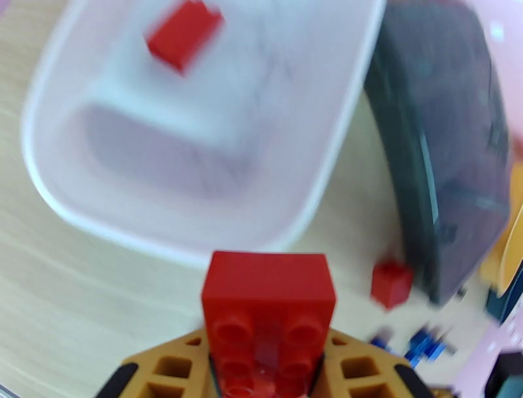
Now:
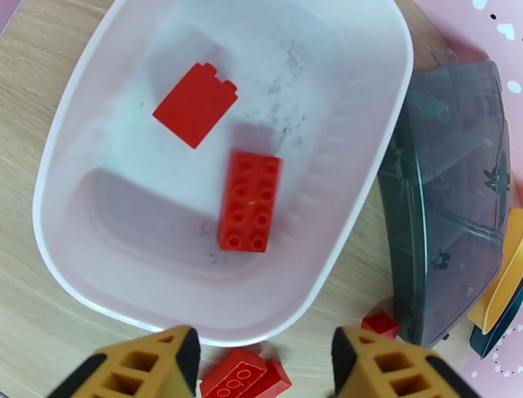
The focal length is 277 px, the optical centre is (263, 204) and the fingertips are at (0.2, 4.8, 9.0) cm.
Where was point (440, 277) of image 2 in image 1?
[451, 212]
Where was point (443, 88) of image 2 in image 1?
[425, 27]
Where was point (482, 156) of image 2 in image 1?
[476, 108]
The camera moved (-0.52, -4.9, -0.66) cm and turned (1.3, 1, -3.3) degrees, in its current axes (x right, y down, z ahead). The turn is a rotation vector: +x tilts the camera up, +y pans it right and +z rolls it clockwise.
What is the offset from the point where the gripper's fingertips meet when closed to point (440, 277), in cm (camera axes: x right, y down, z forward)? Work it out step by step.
Same point in image 1: (451, 212)
Lens distortion: too large to triangulate
Estimated depth ~ 21.0 cm
Right of the camera ~ 16.7 cm
Down from the camera ~ 6.9 cm
Offset = (right, down, depth) - fingertips = (16.7, 6.9, 21.0) - (0.2, 4.8, 9.0) = (16.5, 2.1, 12.0) cm
Would closing now pinch that exact spot? no
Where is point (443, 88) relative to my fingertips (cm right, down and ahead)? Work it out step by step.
Same point in image 1: (425, 27)
Lens distortion: too large to triangulate
Estimated depth ~ 16.0 cm
Right of the camera ~ 13.8 cm
Down from the camera ~ -9.0 cm
Offset = (right, down, depth) - fingertips = (13.8, -9.0, 16.0) - (0.2, 4.8, 9.0) = (13.6, -13.8, 7.0) cm
Would closing now pinch that exact spot? no
